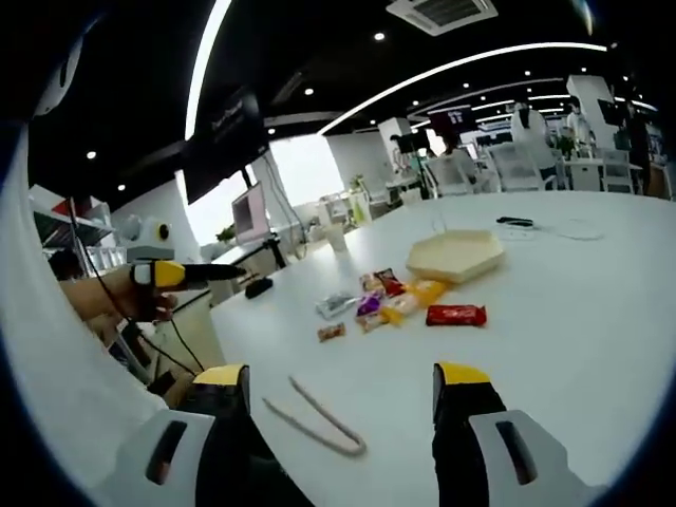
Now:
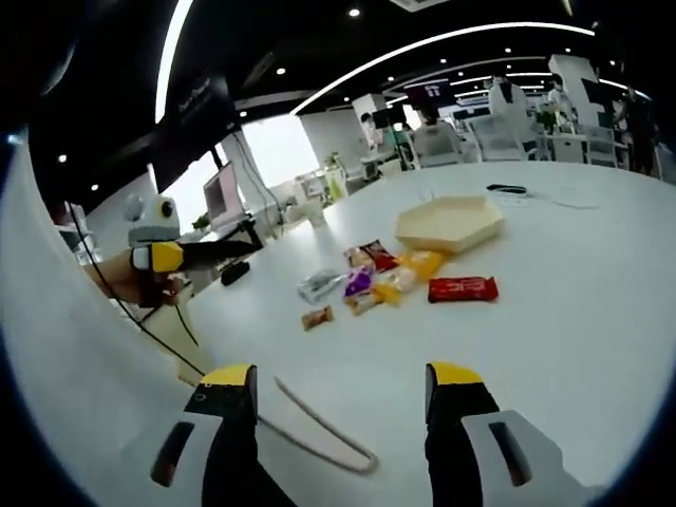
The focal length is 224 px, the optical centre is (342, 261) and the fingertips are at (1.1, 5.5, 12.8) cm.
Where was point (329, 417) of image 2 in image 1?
[330, 410]
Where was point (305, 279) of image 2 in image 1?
[324, 299]
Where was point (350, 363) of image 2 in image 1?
[355, 371]
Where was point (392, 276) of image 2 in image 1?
[398, 301]
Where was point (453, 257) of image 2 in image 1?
[454, 286]
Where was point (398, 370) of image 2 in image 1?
[398, 382]
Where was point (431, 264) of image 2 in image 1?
[433, 292]
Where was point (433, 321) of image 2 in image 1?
[428, 342]
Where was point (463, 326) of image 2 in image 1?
[452, 347]
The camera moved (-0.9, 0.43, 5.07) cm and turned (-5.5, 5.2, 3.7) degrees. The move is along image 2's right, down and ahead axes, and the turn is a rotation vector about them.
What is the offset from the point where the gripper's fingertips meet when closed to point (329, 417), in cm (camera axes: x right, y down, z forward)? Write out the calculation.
In image 1: (330, 410)
Lens distortion: large, but it has little effect on this depth
Without the rotation = (330, 410) rotated by (5.5, -5.2, -3.7) degrees = (319, 383)
Shift in y = 383 - 417 = -34 px
Pixels from centre = 383 - 261 = 122 px
Depth = (focal length × move down - pixels from centre × move ahead) / shift = (224 × 0.43 - 122 × 5.07) / (-34) = (96.32 - 618.54) / (-34) = -522.22 / (-34) = 15.4 cm
Right of the camera ≈ -1.1 cm
Down from the camera ≈ 13.1 cm
From the fingertips = (right, down, depth) - fingertips = (-1.1, 13.1, 15.4) - (1.1, 5.5, 12.8) = (-2.2, 7.6, 2.6) cm
Between the fingers? no
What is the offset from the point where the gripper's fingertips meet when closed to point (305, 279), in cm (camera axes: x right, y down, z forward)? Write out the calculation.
In image 1: (324, 299)
Lens distortion: small
Without the rotation = (324, 299) rotated by (5.5, -5.2, -3.7) degrees = (305, 279)
Shift in x = 305 - 305 = 0 px, too small to triangulate
Estimated depth ≈ 38.1 cm
Right of the camera = (x - centre x) × depth / focal length = (305 - 342) × 38.1 / 224 = -6.3 cm
Down from the camera = (y - centre y) × depth / focal length = (279 - 261) × 38.1 / 224 = 3.1 cm
From the fingertips = (right, down, depth) - fingertips = (-6.3, 3.1, 38.1) - (1.1, 5.5, 12.8) = (-7.4, -2.4, 25.3) cm
Between the fingers? no
